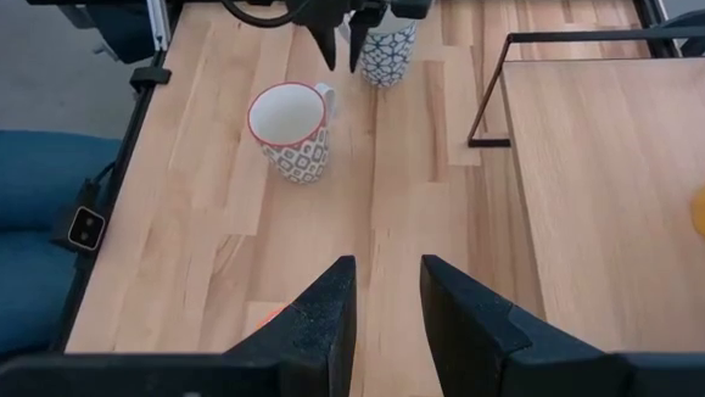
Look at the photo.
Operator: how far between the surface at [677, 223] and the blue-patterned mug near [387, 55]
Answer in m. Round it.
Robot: 0.35 metres
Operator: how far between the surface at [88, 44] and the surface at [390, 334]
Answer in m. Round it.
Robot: 2.08 metres
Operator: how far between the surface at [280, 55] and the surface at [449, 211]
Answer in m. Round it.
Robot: 0.35 metres
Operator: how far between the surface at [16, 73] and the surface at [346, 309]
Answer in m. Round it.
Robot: 2.35 metres
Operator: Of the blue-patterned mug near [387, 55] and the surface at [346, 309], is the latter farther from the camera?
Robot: No
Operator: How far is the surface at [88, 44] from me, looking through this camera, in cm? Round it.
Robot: 183 centimetres
